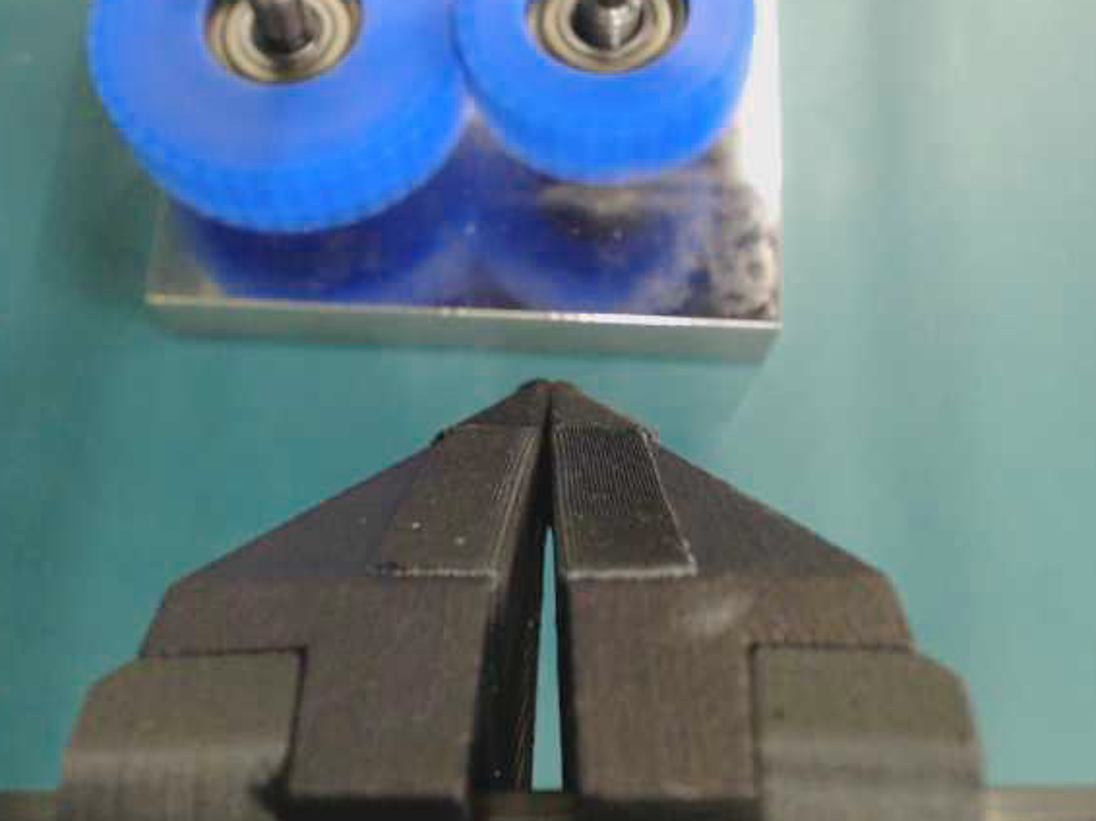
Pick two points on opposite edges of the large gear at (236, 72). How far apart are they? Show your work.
Real size ≈ 7.6 cm
Edges: (91, 72), (461, 72)
Size in the image = 461 - 91 = 370 px
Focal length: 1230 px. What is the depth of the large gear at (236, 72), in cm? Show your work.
Depth = focal length * real size / size in the image = 1230 * 7.6 / 370 = 25.3 cm
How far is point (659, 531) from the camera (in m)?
0.096
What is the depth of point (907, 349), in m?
0.302
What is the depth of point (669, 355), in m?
0.297
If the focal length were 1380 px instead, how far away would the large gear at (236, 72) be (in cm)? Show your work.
Depth = focal length * real size / size in the image = 1380 * 7.6 / 370 = 28.3 cm
